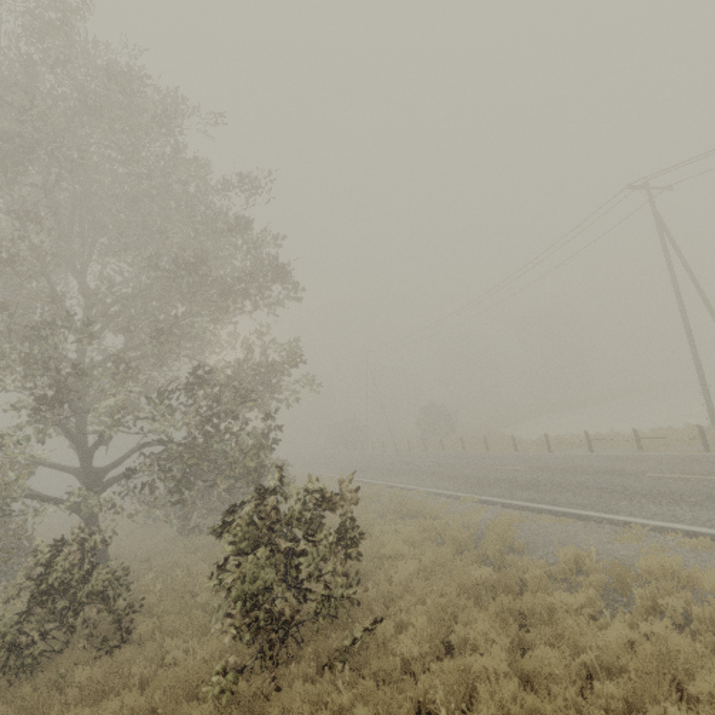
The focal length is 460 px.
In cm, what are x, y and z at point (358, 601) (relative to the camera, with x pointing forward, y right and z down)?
(889, 0, 464)

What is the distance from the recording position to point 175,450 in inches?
514

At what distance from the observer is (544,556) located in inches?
412

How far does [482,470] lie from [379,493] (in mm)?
4799

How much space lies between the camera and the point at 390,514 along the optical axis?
628 inches

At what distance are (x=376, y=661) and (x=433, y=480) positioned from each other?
49.2 feet

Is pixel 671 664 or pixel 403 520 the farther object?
pixel 403 520

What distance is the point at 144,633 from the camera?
32.2ft

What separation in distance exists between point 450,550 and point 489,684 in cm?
562

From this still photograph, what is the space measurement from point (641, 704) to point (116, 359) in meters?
13.6

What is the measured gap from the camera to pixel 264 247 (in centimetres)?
1651

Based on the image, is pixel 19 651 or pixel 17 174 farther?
pixel 17 174

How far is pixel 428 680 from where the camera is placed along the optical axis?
6484 millimetres

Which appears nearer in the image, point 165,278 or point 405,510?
point 165,278

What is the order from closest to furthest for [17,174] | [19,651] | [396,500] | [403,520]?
1. [19,651]
2. [17,174]
3. [403,520]
4. [396,500]

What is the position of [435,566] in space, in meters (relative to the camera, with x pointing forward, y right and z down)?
(10.67, 1.76, 4.76)

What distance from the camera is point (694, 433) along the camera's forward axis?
19511mm

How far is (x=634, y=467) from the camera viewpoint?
52.1 feet

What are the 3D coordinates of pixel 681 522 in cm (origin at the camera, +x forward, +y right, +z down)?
(1039, 716, 362)

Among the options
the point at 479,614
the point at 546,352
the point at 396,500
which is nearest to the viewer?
the point at 479,614

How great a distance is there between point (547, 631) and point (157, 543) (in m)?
17.8

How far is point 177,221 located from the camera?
14856 millimetres
